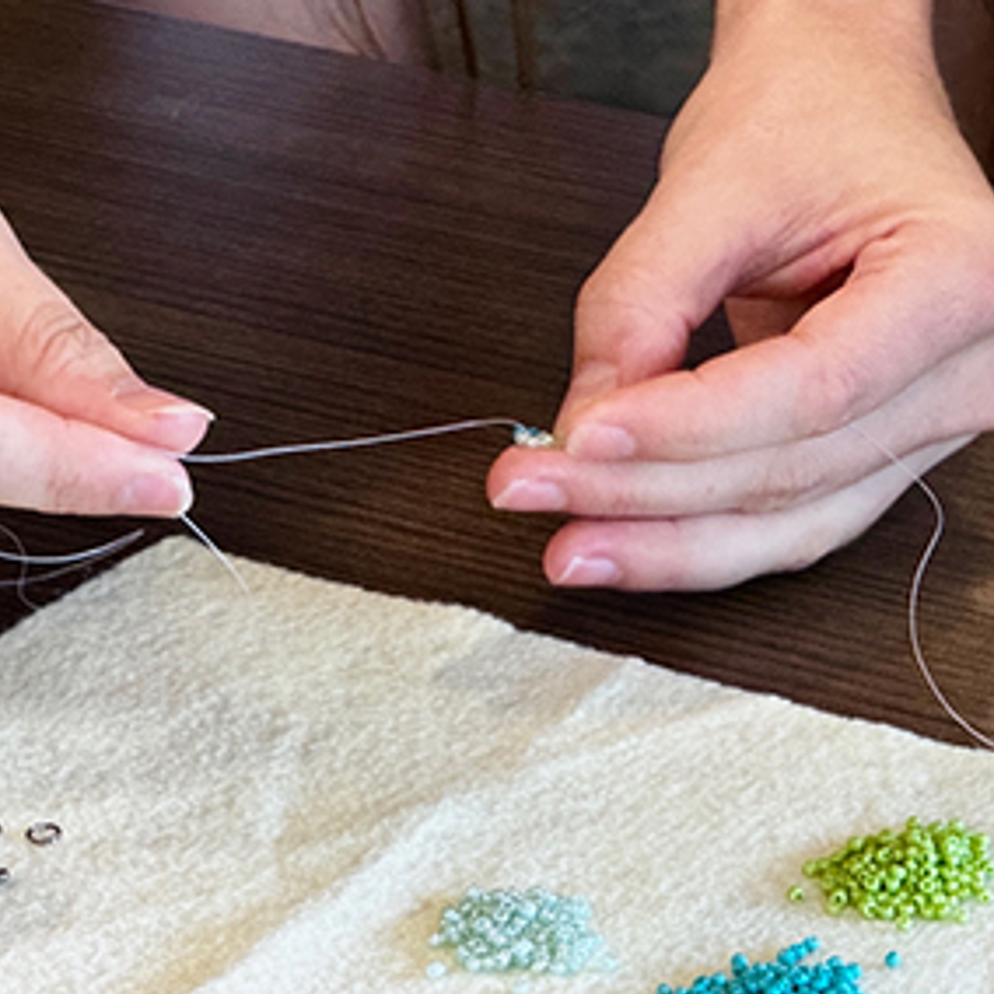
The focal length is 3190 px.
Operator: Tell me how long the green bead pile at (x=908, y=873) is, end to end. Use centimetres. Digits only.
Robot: 3.7
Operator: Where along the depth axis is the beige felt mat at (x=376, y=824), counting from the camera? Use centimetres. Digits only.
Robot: 60.8
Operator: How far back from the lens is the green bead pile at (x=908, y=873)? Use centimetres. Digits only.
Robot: 58.1
